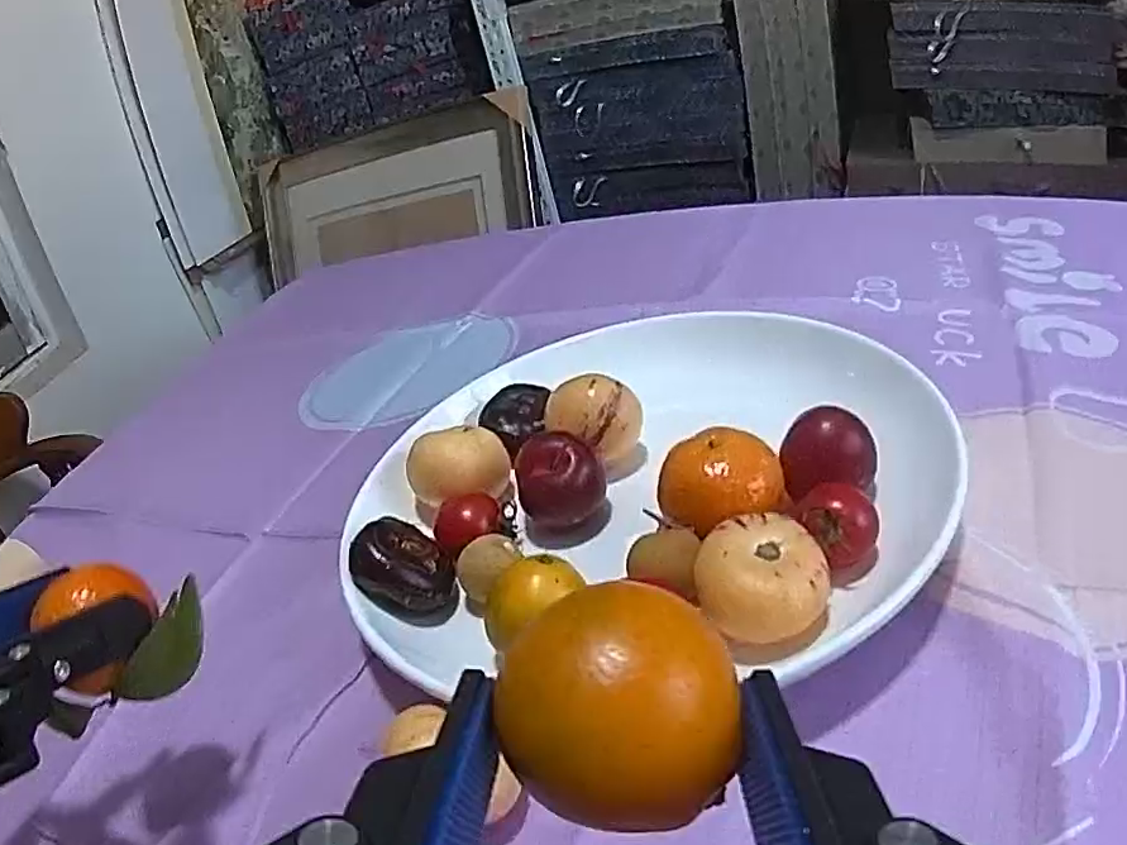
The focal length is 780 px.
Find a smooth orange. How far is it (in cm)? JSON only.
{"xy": [615, 698], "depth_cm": 10.0}
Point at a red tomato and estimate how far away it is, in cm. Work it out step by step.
Pixel: (840, 516)
Opposite edges: (817, 485), (866, 558)
Size in the image = sqrt((866 - 817)**2 + (558 - 485)**2) = 88 px
True size ~ 3.1 cm
Depth = focal length * true size / size in the image = 780 * 3.1 / 88 = 27.5 cm
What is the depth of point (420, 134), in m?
1.33
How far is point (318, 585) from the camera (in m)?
0.35
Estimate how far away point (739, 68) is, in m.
1.19
